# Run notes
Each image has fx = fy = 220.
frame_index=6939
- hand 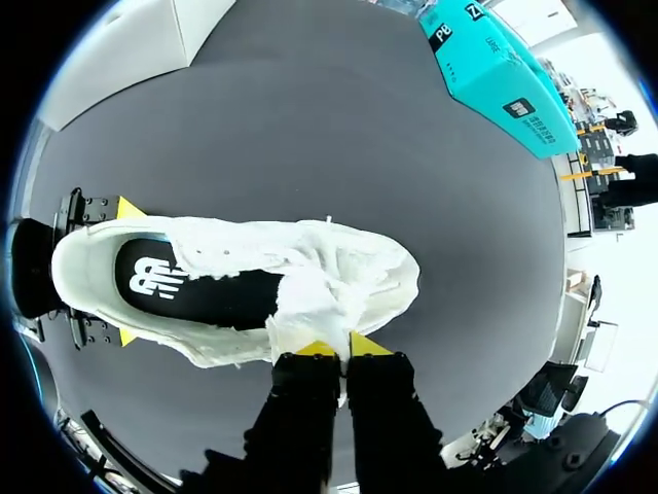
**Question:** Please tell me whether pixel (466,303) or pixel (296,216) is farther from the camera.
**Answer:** pixel (466,303)

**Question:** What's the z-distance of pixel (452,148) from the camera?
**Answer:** 257 millimeters

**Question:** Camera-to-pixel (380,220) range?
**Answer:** 222 millimeters

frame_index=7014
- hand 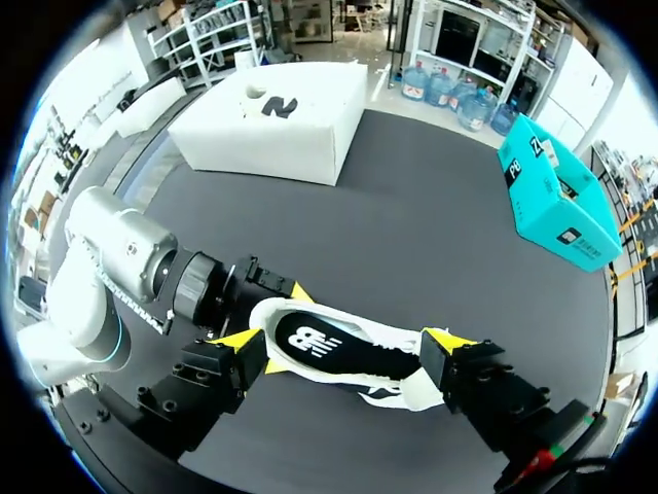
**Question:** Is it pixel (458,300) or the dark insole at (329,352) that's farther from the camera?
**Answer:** pixel (458,300)

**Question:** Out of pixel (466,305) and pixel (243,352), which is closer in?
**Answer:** pixel (243,352)

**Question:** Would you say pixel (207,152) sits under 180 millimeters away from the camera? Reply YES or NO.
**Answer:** NO

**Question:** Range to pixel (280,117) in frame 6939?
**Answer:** 187 millimeters

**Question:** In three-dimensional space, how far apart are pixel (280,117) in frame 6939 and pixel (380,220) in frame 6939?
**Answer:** 155 millimeters

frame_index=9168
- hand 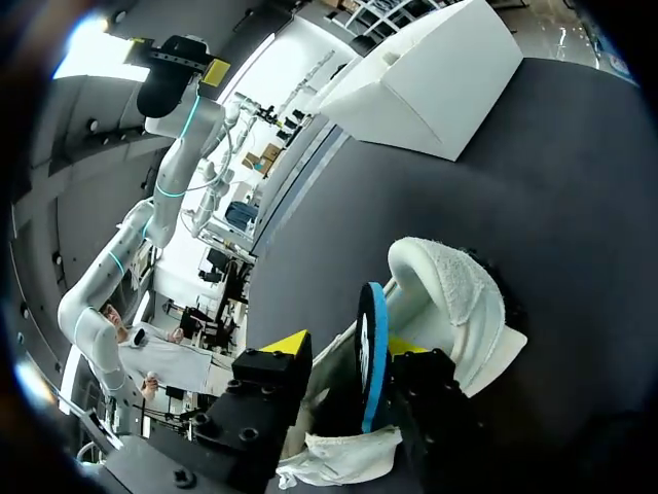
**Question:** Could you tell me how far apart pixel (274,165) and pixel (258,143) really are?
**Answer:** 563 millimeters

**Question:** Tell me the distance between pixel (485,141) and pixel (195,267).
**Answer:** 5666 millimeters

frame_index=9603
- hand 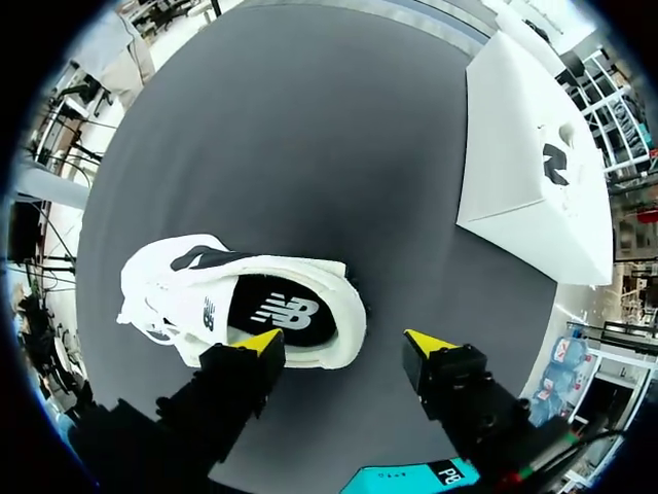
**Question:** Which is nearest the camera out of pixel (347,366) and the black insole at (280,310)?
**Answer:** the black insole at (280,310)

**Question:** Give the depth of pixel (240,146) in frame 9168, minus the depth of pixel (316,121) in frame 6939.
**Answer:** 1666 millimeters

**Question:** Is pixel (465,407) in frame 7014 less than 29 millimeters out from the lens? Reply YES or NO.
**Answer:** NO

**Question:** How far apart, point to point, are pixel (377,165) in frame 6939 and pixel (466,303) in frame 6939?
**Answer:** 224 millimeters

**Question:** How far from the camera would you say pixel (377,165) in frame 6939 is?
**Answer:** 220 millimeters

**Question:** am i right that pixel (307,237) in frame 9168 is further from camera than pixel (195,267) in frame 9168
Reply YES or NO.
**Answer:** NO

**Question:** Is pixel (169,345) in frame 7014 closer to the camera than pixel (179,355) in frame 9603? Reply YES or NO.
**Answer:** NO

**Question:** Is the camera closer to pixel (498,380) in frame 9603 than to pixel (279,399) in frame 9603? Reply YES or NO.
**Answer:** NO

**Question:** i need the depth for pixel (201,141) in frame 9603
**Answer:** 219 millimeters

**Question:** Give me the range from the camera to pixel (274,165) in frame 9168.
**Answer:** 3830 millimeters

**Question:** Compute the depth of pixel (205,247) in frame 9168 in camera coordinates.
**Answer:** 4346 millimeters

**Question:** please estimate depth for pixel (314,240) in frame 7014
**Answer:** 343 millimeters

